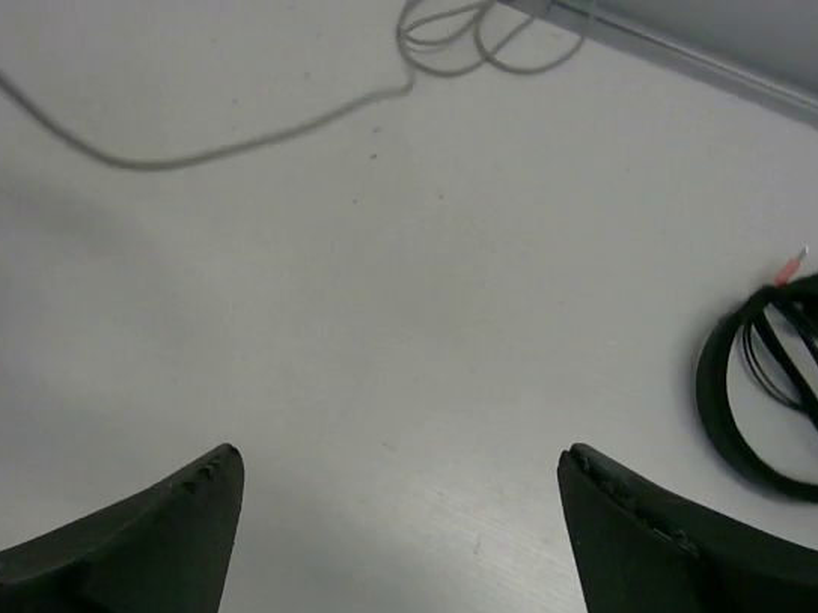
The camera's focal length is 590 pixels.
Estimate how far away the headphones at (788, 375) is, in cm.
42.7
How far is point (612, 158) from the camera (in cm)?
51.0
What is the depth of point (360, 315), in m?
0.472
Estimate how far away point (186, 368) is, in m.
0.462
